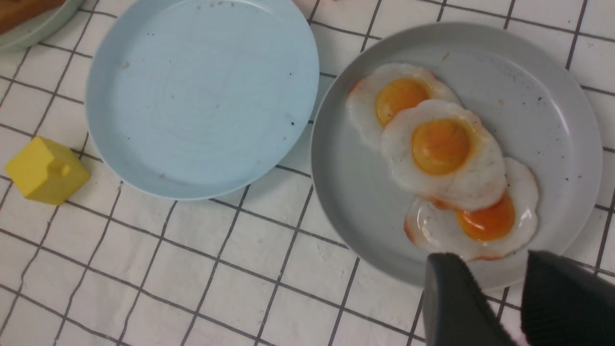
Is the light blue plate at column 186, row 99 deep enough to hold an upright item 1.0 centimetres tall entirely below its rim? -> Yes
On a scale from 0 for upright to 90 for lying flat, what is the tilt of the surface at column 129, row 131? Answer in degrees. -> 84°
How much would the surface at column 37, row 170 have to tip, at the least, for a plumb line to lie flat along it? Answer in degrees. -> 89°
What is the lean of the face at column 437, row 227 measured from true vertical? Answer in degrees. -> 81°
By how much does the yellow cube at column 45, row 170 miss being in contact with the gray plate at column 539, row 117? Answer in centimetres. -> 18.0 centimetres
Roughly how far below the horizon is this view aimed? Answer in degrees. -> 72°
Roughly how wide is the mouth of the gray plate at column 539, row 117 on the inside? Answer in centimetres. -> 17.7 centimetres
